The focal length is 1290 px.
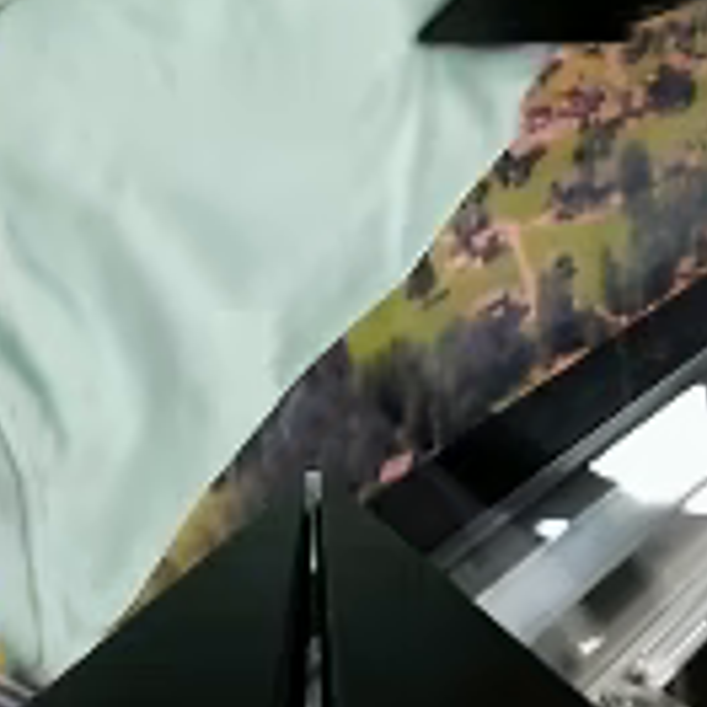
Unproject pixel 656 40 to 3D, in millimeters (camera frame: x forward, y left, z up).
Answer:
(690, -161, 168)

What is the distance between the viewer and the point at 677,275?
0.73 metres

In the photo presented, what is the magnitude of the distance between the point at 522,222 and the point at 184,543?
0.24 metres

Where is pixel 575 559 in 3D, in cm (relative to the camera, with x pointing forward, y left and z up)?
(67.1, -11.5, -10.7)

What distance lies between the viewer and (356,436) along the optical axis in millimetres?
569

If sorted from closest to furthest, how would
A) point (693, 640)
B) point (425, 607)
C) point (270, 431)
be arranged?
point (425, 607), point (270, 431), point (693, 640)

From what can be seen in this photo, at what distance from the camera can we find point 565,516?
667mm

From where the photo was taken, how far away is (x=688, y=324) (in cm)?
74.7

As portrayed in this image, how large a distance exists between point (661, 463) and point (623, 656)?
10.8 centimetres

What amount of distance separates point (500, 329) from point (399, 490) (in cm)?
9.8

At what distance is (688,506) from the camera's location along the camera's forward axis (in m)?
0.75

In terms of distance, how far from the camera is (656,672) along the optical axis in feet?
2.29

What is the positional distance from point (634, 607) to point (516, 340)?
18.4cm

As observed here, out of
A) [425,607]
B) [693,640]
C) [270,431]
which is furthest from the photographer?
[693,640]

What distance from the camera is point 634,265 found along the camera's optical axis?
2.312 ft

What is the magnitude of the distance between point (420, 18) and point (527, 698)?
432 mm

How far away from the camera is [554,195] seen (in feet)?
2.13

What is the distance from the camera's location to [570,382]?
26.62 inches

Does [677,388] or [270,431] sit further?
[677,388]

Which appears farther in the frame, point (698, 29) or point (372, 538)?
point (698, 29)

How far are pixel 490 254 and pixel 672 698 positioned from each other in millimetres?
287

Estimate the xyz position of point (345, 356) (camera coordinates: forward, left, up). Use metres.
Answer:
(0.557, 0.004, -0.001)
